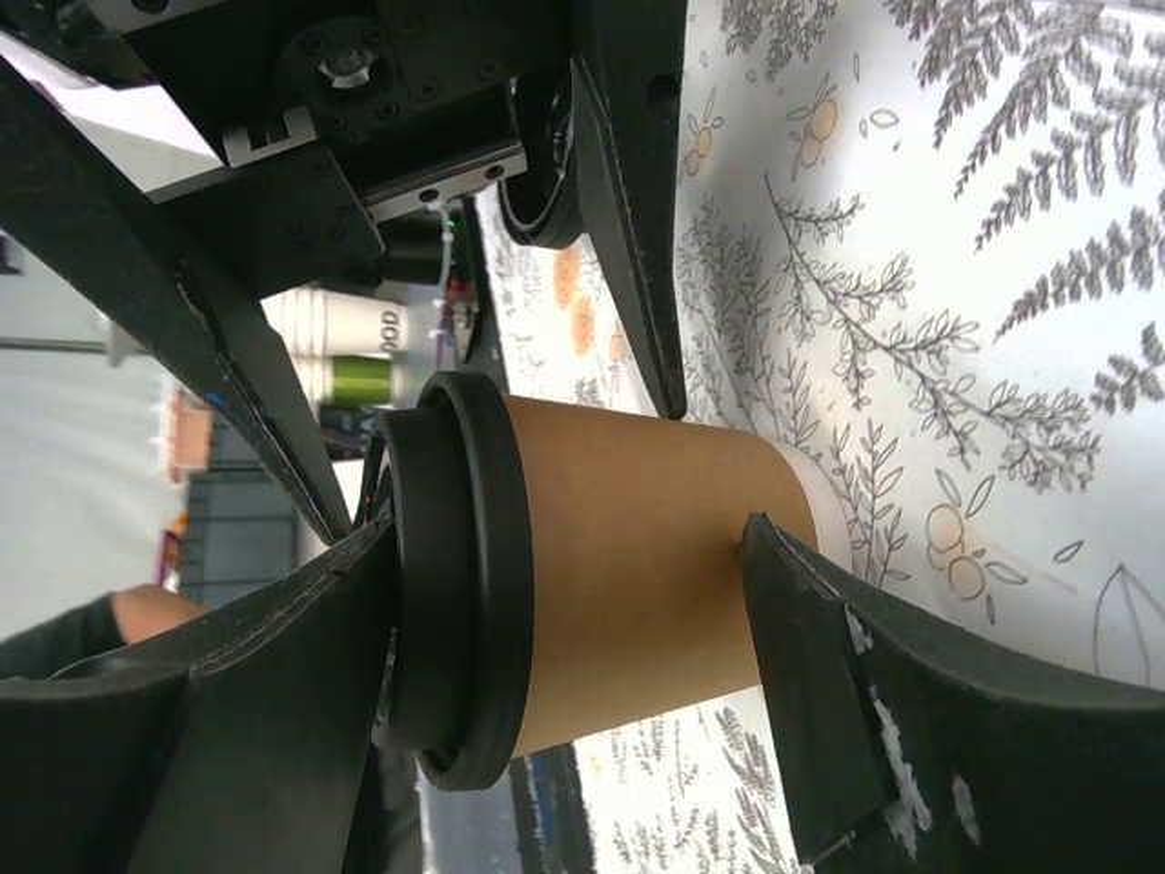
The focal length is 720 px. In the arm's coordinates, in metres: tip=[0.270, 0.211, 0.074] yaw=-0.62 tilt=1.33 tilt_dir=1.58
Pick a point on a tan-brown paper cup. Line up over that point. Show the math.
Tan-brown paper cup: at (601, 618)
Going straight down, the gripper lands at: (830, 527)
Error right in the image ~ 0.018 m (measured parallel to the ground, though from here the point appears left of the landing spot)
Error up in the image ~ -0.013 m
Image right, in the arm's axes = (cos(yaw), sin(yaw)) = (cos(-0.62), sin(-0.62)) = (0.814, -0.581)
Image up, in the arm's axes = (-sin(yaw), cos(yaw)) = (0.581, 0.814)
Move = error right * image right + error up * image up = 0.018 * (0.814, -0.581) + (-0.013) * (0.581, 0.814) = (0.007, -0.021) m
New position = tip + move = (0.270, 0.211) + (0.007, -0.021) = (0.277, 0.190) m
Distance to move = sqrt(0.007**2 + (-0.021)**2) = 0.022 m
Lined up before the move (within 0.02 m)? 0.022 >= 0.02, so no
